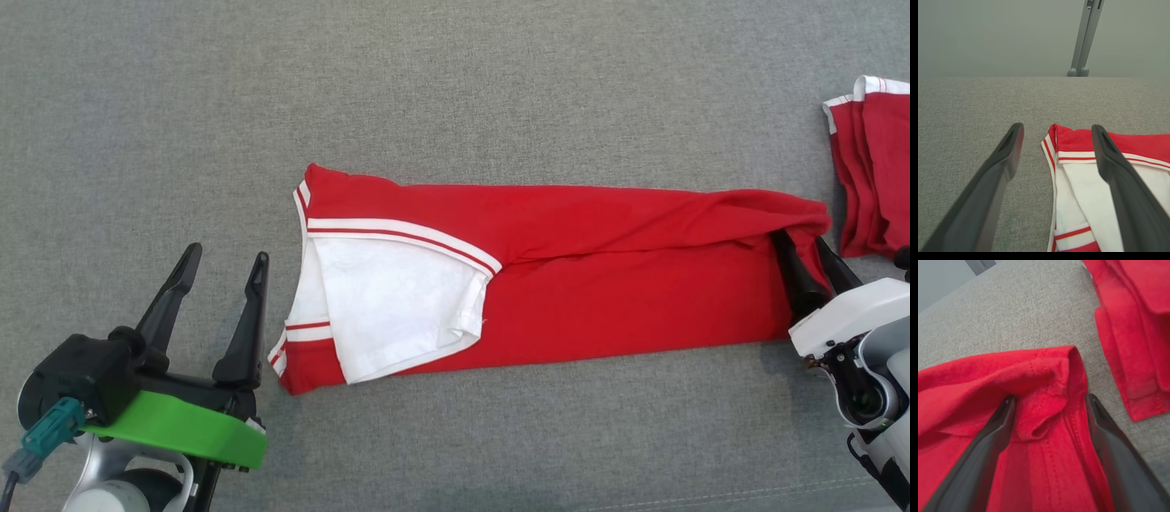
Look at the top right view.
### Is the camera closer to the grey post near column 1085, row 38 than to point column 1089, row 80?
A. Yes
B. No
B.

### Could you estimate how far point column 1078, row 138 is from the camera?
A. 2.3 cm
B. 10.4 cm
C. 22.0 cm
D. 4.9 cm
C.

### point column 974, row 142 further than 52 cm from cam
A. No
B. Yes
A.

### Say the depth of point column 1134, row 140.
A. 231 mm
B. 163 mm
A.

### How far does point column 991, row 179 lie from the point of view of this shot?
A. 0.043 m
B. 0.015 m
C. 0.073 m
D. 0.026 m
C.

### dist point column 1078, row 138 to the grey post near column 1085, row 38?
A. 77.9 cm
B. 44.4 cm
B.

